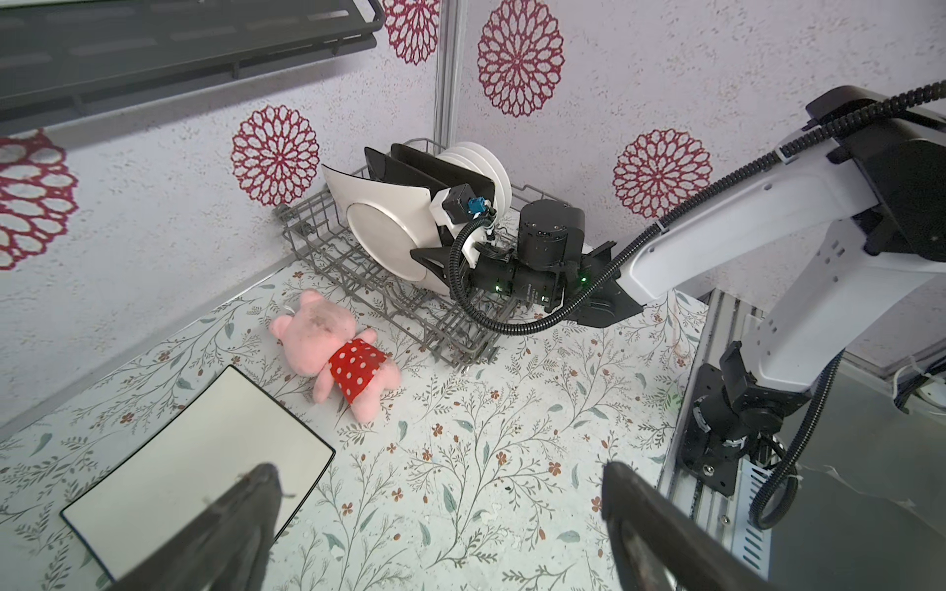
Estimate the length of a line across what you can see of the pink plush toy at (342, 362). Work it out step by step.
Physical span ≈ 17.4 cm
Edges: (295, 314), (380, 402)
Span in the image = sqrt((380 - 295)^2 + (402 - 314)^2) = 122 px
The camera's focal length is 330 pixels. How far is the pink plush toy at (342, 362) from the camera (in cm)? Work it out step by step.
Distance = focal length * physical span / span in the image = 330 * 17.4 / 122 = 47.1 cm
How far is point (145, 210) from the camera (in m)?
0.483
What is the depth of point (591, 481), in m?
0.453
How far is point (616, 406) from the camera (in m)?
0.524
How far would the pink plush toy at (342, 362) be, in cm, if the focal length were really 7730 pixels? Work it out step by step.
Distance = focal length * physical span / span in the image = 7730 * 17.4 / 122 = 1102.5 cm
